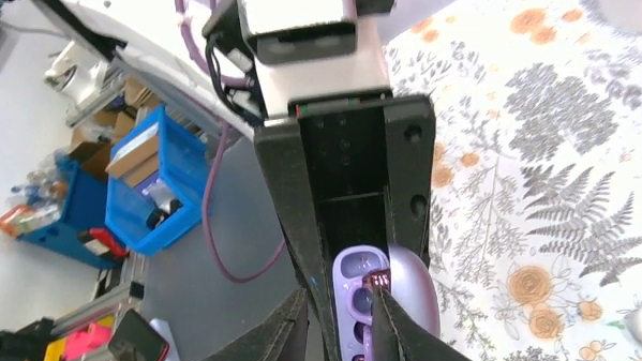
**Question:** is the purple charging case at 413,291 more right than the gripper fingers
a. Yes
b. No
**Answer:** a

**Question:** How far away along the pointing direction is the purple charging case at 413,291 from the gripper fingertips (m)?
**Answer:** 0.013m.

